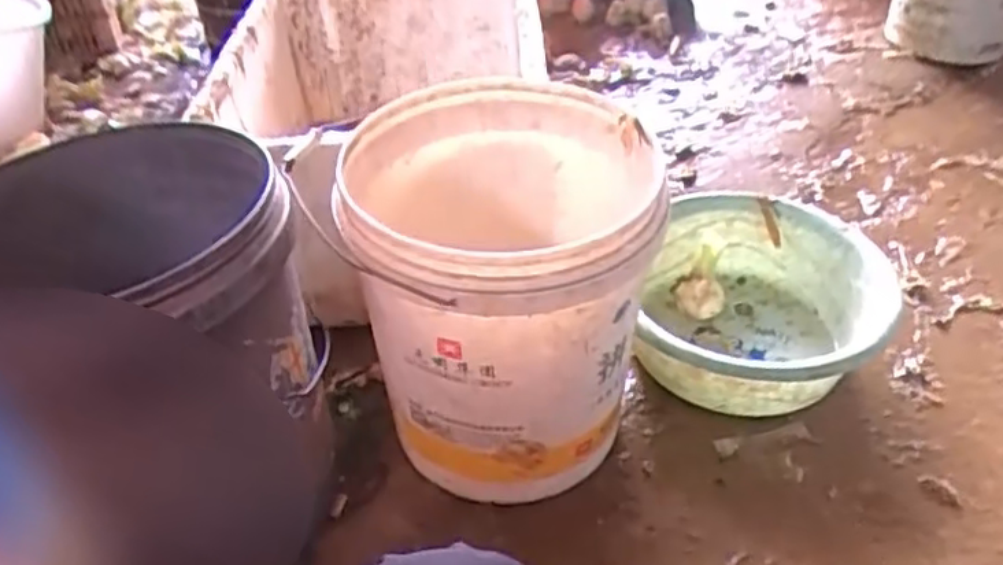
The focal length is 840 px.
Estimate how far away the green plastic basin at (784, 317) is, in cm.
105.1
